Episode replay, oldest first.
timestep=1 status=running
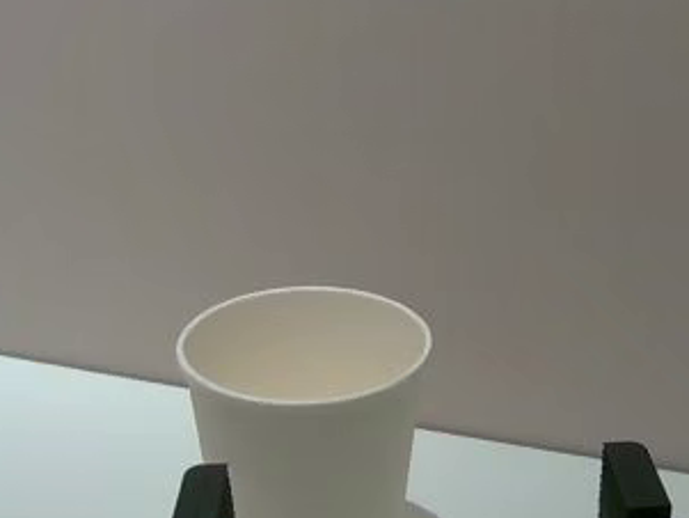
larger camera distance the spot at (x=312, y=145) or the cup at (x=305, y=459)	the spot at (x=312, y=145)
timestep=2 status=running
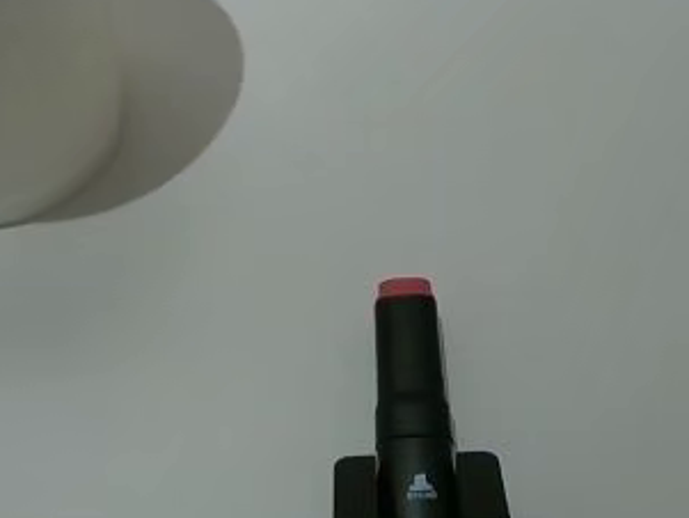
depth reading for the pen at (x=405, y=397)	7 in
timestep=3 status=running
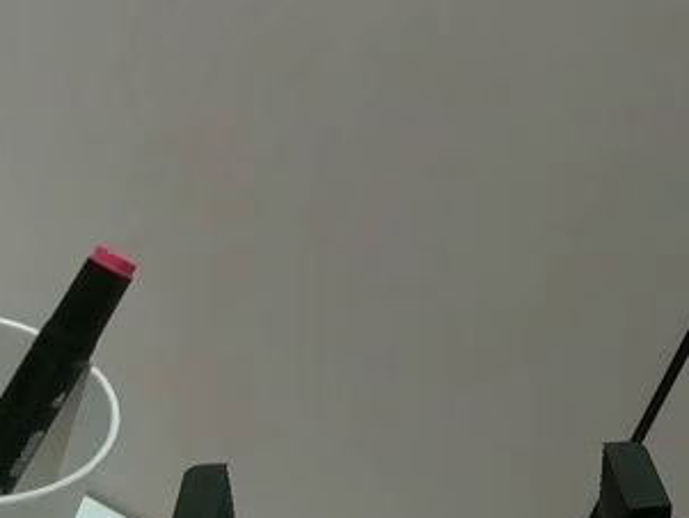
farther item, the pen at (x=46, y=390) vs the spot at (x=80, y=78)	the spot at (x=80, y=78)
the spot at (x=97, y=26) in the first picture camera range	17 in
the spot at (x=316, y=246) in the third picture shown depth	13 in
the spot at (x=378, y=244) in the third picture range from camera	13 in
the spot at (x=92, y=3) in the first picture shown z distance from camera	17 in
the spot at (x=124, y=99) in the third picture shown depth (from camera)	13 in
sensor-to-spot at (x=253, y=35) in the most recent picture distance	12 in
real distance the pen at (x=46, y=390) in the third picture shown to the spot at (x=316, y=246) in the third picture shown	4 in
